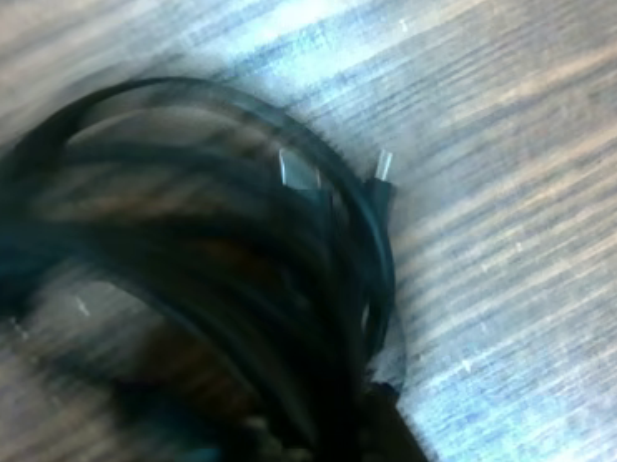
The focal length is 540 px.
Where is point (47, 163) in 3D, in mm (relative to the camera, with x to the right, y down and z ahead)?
(-50, -13, 106)

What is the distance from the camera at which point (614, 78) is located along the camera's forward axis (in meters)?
0.111

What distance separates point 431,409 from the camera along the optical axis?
0.115m

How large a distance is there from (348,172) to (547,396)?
6.6 cm

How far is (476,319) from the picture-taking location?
11.4 cm

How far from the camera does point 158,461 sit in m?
0.113

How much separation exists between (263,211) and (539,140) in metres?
0.060

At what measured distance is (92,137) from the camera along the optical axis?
0.106m

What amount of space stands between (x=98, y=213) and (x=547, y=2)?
0.101 meters

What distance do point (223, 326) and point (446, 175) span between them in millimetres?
54

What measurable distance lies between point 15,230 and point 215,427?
5.5cm

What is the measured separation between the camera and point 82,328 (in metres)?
0.110

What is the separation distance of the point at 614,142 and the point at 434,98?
41 millimetres

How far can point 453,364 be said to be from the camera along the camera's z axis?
0.115 metres

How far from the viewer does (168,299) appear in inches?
4.15

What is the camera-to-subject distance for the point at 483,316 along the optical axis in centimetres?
11.4

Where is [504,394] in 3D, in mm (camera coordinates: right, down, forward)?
(43, 36, 116)

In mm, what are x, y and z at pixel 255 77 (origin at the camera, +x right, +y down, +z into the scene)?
(-10, -31, 107)
